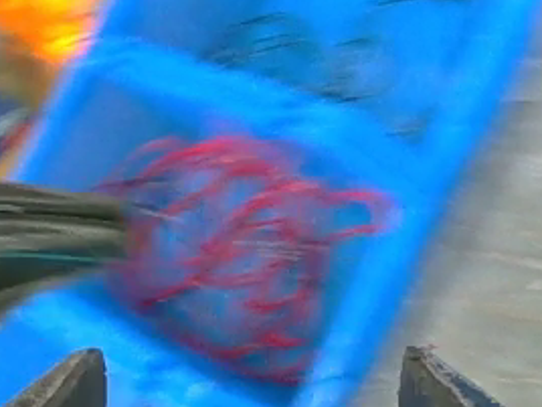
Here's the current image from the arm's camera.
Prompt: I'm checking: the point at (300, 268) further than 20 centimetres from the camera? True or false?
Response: true

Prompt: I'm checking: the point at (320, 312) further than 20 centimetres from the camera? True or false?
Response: true

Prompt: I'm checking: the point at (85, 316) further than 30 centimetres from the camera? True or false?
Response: true

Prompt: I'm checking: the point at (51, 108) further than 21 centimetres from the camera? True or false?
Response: true

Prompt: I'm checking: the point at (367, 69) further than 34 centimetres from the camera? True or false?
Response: true

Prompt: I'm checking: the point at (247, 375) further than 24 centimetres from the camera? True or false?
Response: true

